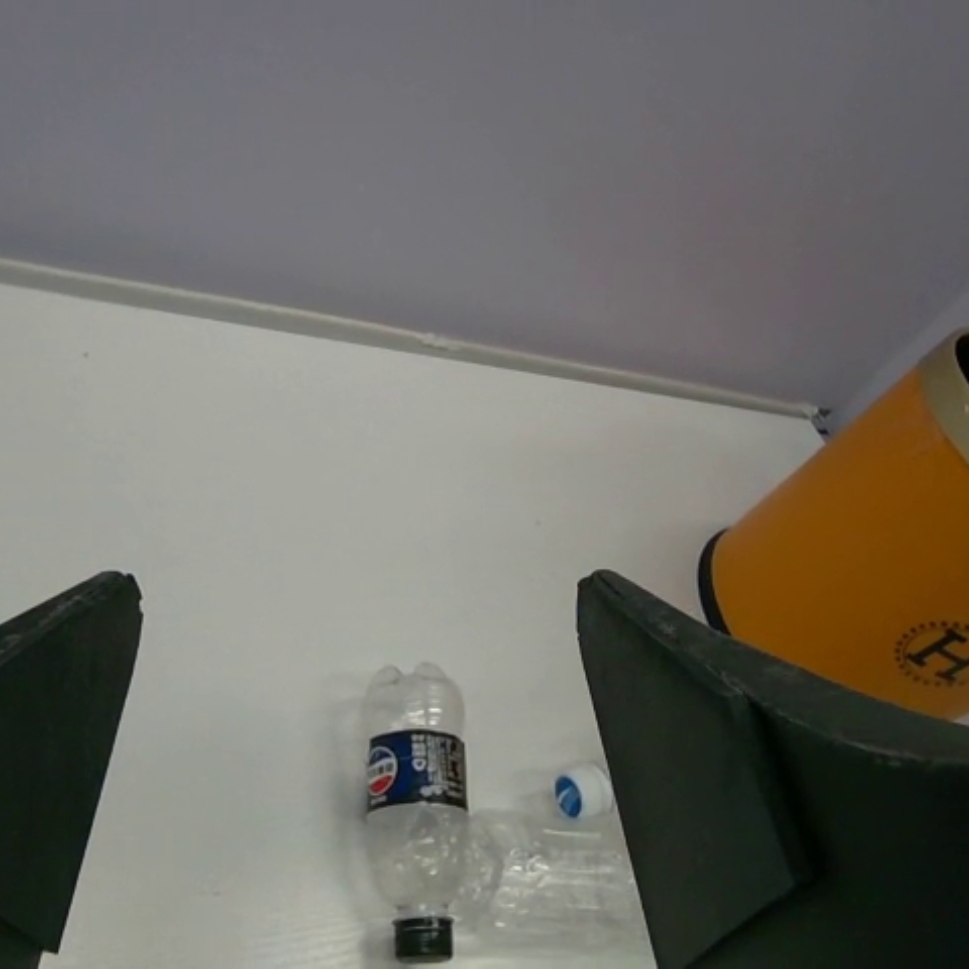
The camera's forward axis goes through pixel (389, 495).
1. Report the 3D vector pointing from the gripper's fingertips to the bottle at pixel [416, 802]. Axes: x forward, y left, z up. Units: centimeters.
(26.9, -2.1, -14.6)
